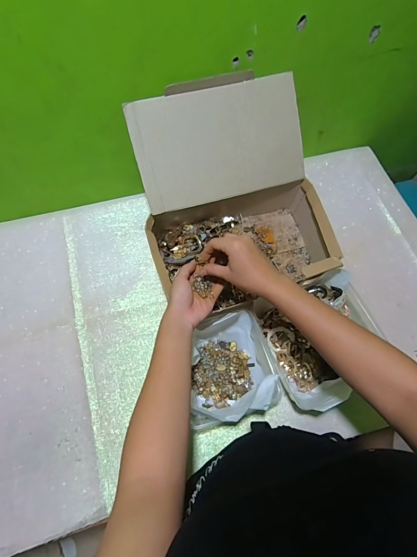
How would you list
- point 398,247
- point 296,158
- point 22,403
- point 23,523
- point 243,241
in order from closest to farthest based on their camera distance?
point 243,241 < point 23,523 < point 22,403 < point 296,158 < point 398,247

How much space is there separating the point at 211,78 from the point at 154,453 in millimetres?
570

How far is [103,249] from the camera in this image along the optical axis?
665 millimetres

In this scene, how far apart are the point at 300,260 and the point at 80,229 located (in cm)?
48.9

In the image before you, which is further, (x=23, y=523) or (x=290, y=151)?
(x=290, y=151)

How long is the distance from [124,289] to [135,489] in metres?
0.393

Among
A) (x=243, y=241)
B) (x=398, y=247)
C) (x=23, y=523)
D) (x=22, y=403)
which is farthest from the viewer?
(x=398, y=247)

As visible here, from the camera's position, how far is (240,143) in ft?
1.894

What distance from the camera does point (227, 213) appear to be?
658 millimetres

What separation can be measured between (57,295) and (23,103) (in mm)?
340

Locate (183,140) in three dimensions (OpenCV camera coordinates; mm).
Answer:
(-46, -255, 563)

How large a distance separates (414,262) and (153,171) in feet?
1.883

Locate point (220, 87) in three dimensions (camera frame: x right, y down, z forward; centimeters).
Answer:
(2.2, -34.1, 54.5)

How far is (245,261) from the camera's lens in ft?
1.361

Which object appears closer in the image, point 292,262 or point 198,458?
point 198,458

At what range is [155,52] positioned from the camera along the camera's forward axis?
1.643 ft

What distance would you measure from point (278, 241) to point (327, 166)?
260mm

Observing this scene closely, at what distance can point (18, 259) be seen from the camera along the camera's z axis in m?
0.646

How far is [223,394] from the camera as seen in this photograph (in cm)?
53.2

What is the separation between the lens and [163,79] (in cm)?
52.9

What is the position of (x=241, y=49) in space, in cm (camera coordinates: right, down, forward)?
(5.5, -37.8, 50.3)

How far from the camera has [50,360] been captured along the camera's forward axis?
56.9 cm

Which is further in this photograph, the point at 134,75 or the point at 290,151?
the point at 290,151
